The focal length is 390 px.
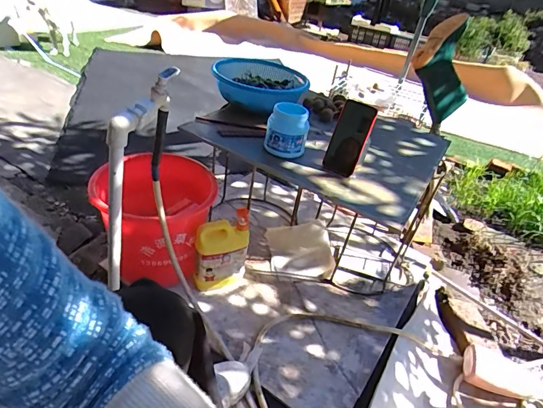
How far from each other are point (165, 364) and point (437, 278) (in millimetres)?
1284

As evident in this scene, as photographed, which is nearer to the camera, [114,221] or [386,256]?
[114,221]

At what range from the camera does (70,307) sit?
269mm

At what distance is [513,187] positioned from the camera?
1.676m

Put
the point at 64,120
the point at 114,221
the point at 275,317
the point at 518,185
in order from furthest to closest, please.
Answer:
the point at 64,120
the point at 518,185
the point at 275,317
the point at 114,221

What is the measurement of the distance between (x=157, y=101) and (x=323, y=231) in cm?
72.9

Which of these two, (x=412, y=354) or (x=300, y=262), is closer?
(x=412, y=354)

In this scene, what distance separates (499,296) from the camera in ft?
4.558

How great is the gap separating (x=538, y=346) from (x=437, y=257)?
16.12 inches

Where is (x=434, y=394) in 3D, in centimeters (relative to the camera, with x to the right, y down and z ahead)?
(44.1, 51.5, 105.6)

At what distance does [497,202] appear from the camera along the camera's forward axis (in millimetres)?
1669

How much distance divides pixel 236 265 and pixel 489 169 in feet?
4.674

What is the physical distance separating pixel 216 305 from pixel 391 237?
2.381 ft

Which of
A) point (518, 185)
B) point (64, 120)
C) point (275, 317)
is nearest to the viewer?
point (275, 317)

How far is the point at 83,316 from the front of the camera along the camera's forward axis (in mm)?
277

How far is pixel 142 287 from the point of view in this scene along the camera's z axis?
504 millimetres

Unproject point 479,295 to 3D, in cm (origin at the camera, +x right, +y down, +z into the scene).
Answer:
(74.0, 32.5, 139.1)

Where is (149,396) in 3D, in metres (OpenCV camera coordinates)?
(-0.090, 0.141, 0.282)

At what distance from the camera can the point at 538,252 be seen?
1.488 meters

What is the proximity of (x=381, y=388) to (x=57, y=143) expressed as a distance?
172.0cm

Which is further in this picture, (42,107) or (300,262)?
(42,107)

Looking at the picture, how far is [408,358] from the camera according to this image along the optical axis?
41.16 inches

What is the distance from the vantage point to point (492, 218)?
1.661m
